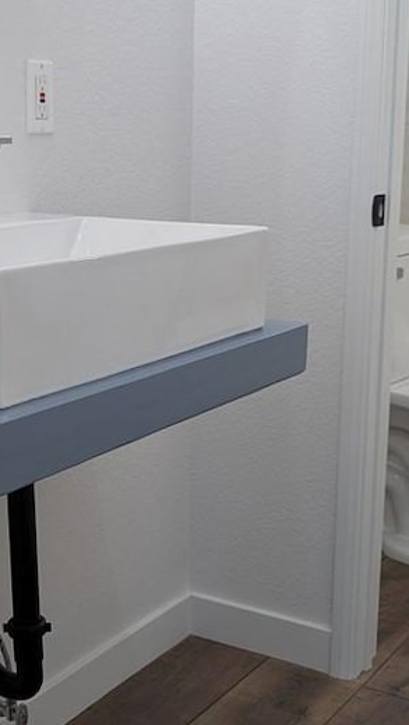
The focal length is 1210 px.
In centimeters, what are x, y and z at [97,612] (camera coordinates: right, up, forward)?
(-19, -44, 212)

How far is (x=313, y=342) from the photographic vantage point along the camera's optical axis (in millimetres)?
2200

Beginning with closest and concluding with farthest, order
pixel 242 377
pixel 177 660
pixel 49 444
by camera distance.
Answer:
pixel 49 444, pixel 242 377, pixel 177 660

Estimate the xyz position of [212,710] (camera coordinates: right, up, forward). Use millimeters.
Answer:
(14, -611, 2128)

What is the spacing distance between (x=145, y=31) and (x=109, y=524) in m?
0.86

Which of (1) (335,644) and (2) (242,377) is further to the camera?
(1) (335,644)

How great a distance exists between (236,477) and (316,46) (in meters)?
0.81

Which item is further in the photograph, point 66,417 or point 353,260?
point 353,260

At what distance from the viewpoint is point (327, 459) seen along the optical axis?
2.22 metres

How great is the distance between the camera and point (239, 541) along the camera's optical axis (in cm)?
235

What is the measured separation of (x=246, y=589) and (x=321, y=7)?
1090 millimetres

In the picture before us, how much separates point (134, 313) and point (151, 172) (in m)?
0.87

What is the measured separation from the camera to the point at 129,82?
6.74ft

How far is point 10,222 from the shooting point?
1683 millimetres

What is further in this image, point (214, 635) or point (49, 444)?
point (214, 635)

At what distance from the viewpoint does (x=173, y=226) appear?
1.64 m

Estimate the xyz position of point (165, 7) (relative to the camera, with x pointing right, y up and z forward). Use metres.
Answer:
(-0.07, 0.63, 2.13)

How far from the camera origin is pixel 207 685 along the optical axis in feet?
7.28

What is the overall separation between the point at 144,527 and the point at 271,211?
2.06 ft

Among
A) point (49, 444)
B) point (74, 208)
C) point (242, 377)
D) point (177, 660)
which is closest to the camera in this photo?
point (49, 444)

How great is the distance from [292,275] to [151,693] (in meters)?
0.80

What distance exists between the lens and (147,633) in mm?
2280

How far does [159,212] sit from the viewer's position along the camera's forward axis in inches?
86.0
